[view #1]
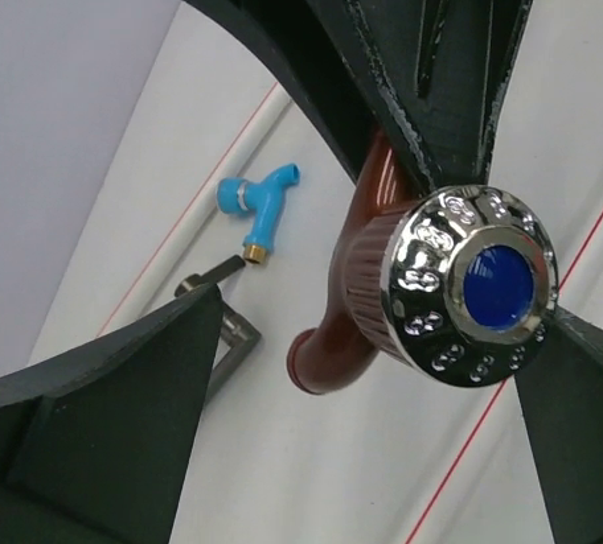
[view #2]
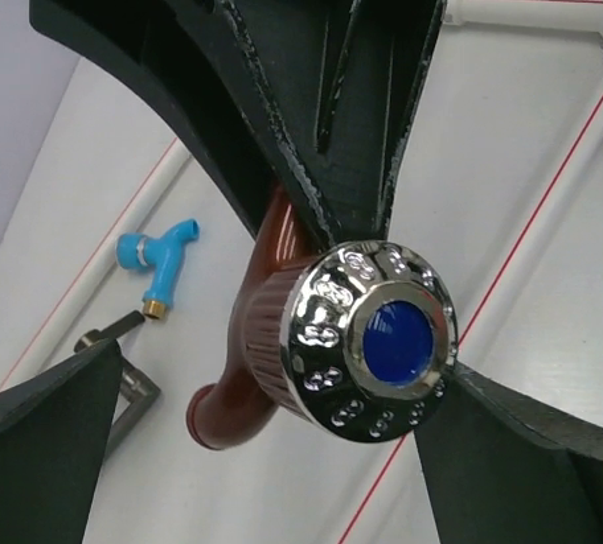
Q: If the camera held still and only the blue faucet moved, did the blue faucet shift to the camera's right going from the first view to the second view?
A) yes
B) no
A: B)
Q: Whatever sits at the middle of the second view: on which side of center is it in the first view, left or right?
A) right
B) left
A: A)
